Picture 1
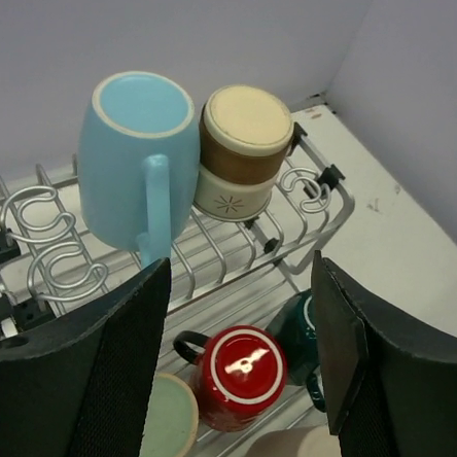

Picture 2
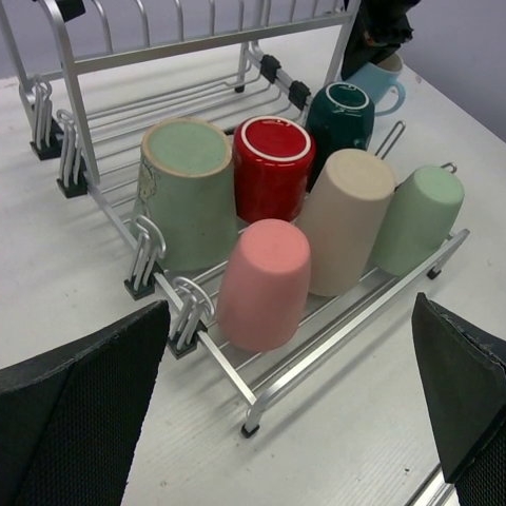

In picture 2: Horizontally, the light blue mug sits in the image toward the right.
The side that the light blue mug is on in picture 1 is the left.
